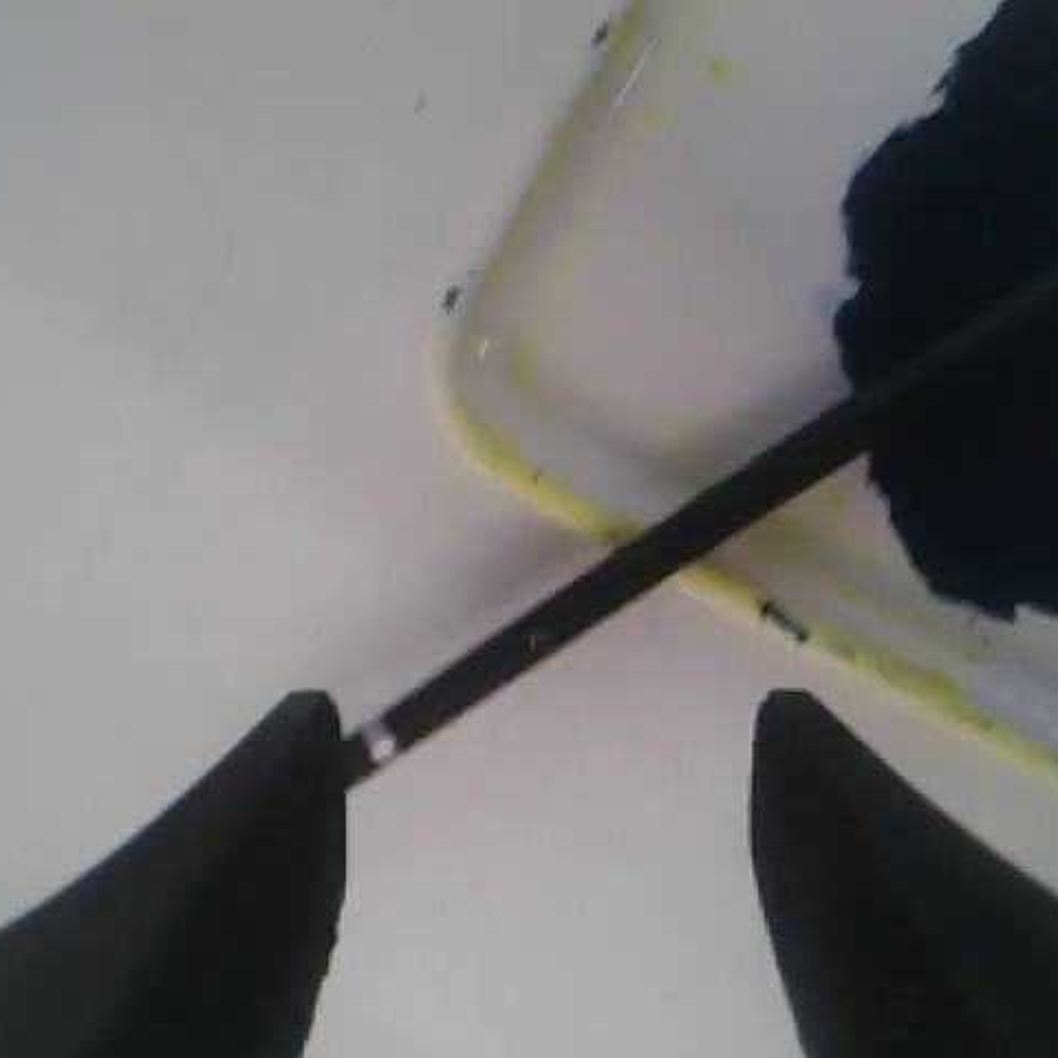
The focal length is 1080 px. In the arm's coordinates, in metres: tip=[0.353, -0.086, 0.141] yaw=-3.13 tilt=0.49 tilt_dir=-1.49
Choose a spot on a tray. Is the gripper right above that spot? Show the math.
Tray: at (638, 340)
Where the gripper would land: (564, 693)
Error right in the image ≈ 0.016 m
Error up in the image ≈ 0.081 m
Image right, in the arm's axes = (cos(yaw), sin(yaw)) = (cos(-3.13), sin(-3.13)) = (-1.000, -0.012)
Image up, in the arm's axes = (-sin(yaw), cos(yaw)) = (0.012, -1.000)
Move = error right * image right + error up * image up = 0.016 * (-1.000, -0.012) + 0.081 * (0.012, -1.000) = (-0.015, -0.081) m
New position = tip + move = (0.353, -0.086) + (-0.015, -0.081) = (0.338, -0.167) m
Length of the move = sqrt((-0.015)^2 + (-0.081)^2) = 0.082 m
Lined up (within 0.02 m)? 0.082 >= 0.02, so no
